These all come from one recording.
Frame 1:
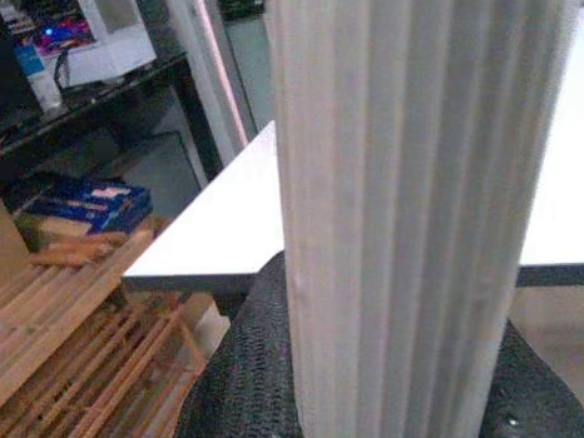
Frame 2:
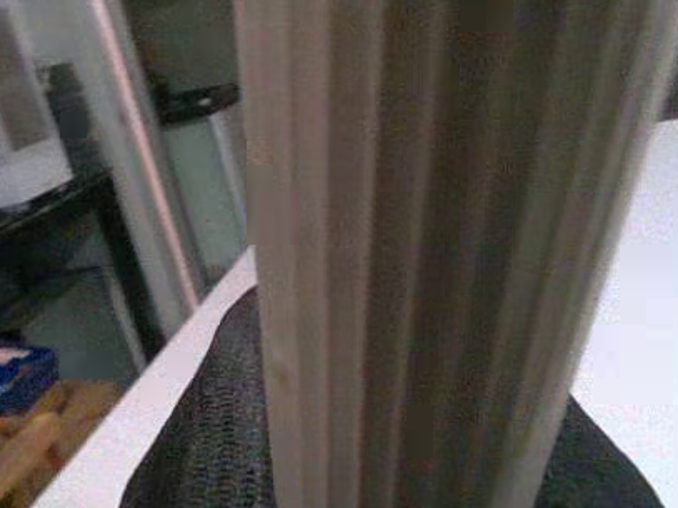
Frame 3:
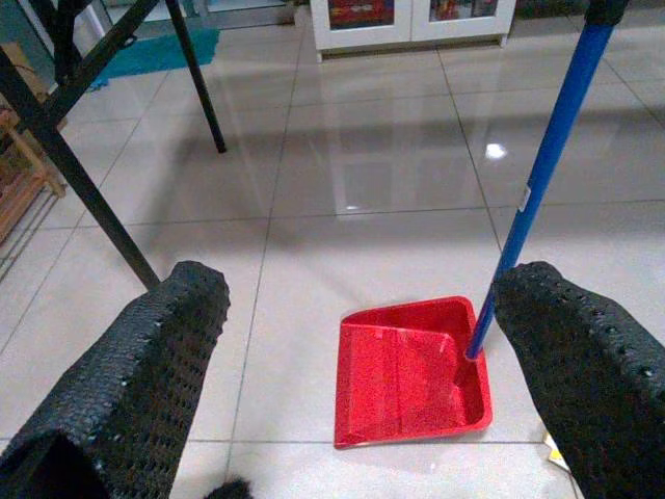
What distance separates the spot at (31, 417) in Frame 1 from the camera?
96.1 cm
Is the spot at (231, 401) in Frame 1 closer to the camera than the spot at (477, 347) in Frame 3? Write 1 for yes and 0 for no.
1
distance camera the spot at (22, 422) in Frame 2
104.0 cm
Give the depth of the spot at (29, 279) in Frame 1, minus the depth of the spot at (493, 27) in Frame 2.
103.1 cm
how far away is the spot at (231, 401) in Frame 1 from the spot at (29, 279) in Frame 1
116.0 cm
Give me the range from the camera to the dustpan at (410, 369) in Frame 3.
81.1 cm
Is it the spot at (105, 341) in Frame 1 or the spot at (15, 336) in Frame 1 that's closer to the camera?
the spot at (15, 336) in Frame 1
